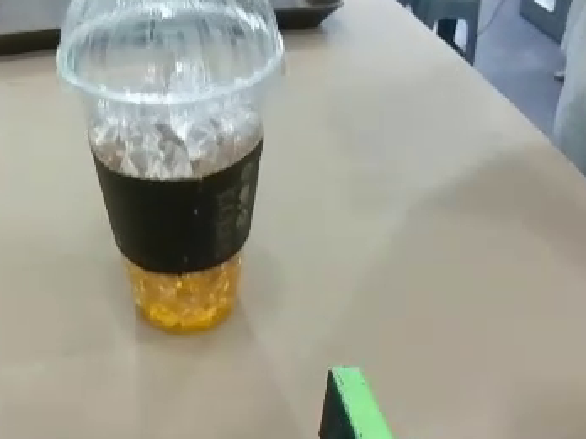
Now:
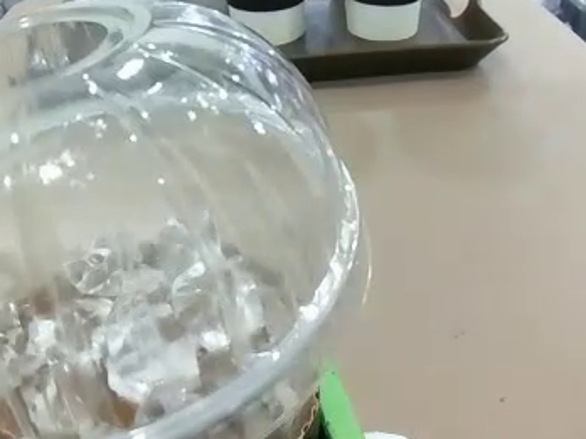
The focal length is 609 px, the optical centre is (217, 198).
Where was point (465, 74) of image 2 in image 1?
[309, 35]
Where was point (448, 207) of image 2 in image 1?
[301, 110]
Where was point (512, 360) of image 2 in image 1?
[350, 189]
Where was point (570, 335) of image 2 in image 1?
[387, 177]
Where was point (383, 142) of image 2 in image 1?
hidden
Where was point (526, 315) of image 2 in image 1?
[357, 166]
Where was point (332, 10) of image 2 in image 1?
out of view
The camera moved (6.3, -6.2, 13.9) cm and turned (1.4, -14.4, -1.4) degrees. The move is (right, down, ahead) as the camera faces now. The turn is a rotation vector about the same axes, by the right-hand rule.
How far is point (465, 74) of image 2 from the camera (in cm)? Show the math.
Match in image 1: (309, 35)
Lens distortion: too large to triangulate
Depth ≈ 43.6 cm
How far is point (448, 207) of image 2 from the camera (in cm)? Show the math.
Match in image 1: (301, 110)
Lens distortion: too large to triangulate
Depth ≈ 31.6 cm
